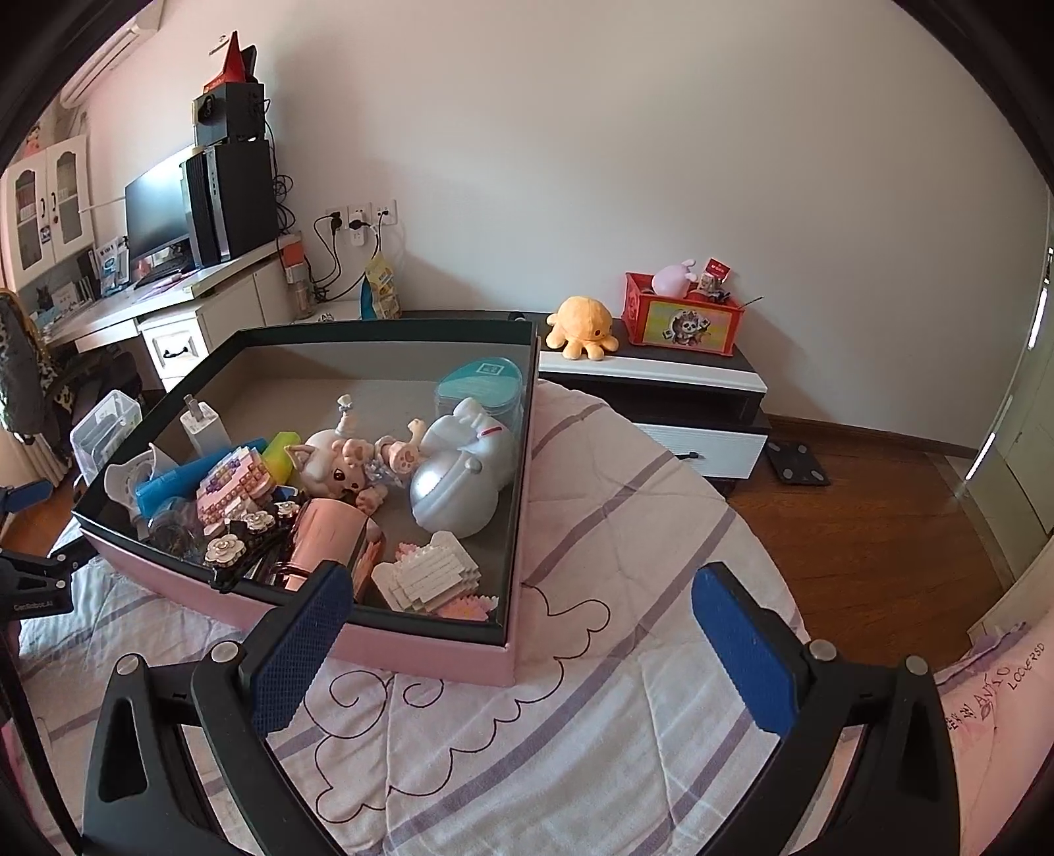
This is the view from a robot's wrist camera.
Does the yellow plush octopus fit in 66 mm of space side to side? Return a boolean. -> false
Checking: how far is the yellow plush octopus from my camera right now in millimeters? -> 986 mm
